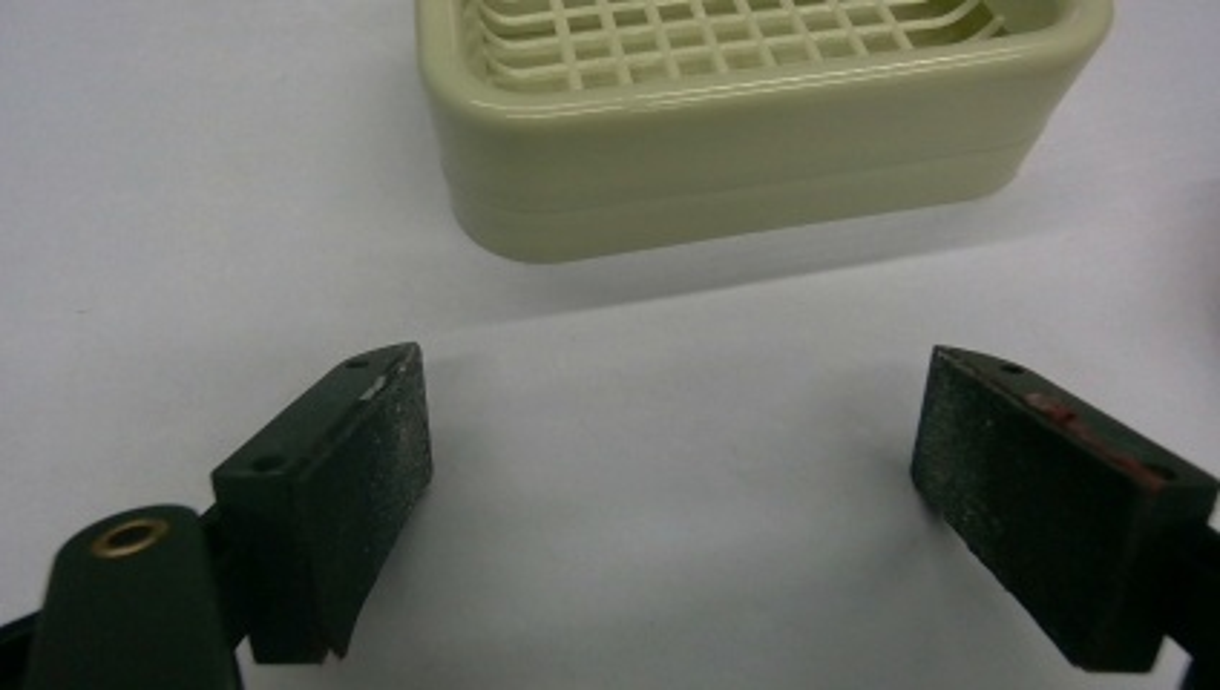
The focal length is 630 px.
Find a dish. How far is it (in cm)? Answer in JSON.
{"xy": [749, 130], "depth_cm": 10.3}
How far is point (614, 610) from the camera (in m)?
0.091
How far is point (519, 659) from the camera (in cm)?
8.8
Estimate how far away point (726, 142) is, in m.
0.104
